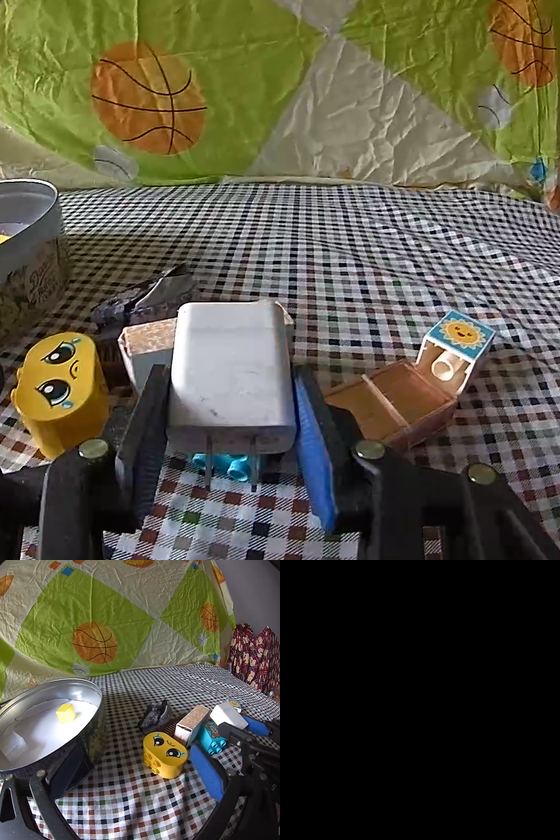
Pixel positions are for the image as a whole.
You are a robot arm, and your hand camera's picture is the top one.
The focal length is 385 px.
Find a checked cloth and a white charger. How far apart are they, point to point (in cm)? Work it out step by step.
Checked cloth: pixel (443, 282), depth ≈ 28.0 cm
White charger: pixel (232, 377), depth ≈ 11.0 cm
Gap in the image plane ≈ 17.6 cm
Depth gap = 28.0 - 11.0 = 17.0 cm
Total distance = √(gap in the image plane² + depth gap²) = √(17.6² + 17.0²) = 24.5 cm
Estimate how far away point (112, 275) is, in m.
0.31
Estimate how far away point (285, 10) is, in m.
0.39
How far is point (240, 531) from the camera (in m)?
0.12
